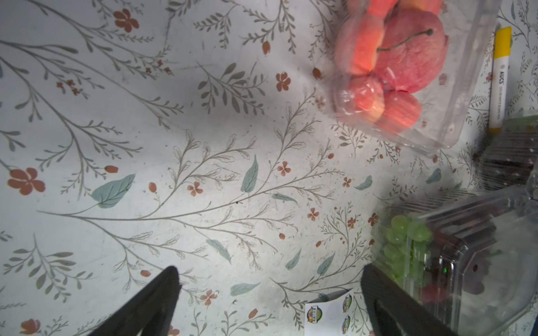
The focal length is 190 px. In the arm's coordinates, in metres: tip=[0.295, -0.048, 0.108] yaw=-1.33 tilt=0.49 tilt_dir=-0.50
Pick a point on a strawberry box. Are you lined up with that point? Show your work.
Strawberry box: at (408, 73)
Spot straight below the gripper: (235, 212)
Gap right in the image ≈ 0.148 m
Gap up in the image ≈ 0.121 m
Image right, in the arm's axes = (cos(yaw), sin(yaw)) = (cos(-1.33), sin(-1.33)) = (0.238, -0.971)
Image up, in the arm's axes = (-sin(yaw), cos(yaw)) = (0.971, 0.238)
Move = gap right × image right + gap up × image up = 0.148 × (0.238, -0.971) + 0.121 × (0.971, 0.238) = (0.153, -0.115) m
Goal = tip + move = (0.295, -0.048) + (0.153, -0.115) = (0.448, -0.163) m
Length of the move = √(0.153² + (-0.115)²) = 0.191 m
Lined up (within 0.02 m)? 0.191 ≥ 0.02, so no
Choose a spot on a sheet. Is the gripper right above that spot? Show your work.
Sheet: at (328, 315)
Spot straight below the gripper: (235, 212)
Gap right in the image ≈ 0.115 m
Gap up in the image ≈ -0.140 m
Image right, in the arm's axes = (cos(yaw), sin(yaw)) = (cos(-1.33), sin(-1.33)) = (0.238, -0.971)
Image up, in the arm's axes = (-sin(yaw), cos(yaw)) = (0.971, 0.238)
Move = gap right × image right + gap up × image up = 0.115 × (0.238, -0.971) + (-0.140) × (0.971, 0.238) = (-0.109, -0.145) m
Goal = tip + move = (0.295, -0.048) + (-0.109, -0.145) = (0.186, -0.193) m
Length of the move = √((-0.109)² + (-0.145)²) = 0.181 m
Lined up (within 0.02 m)? 0.181 ≥ 0.02, so no
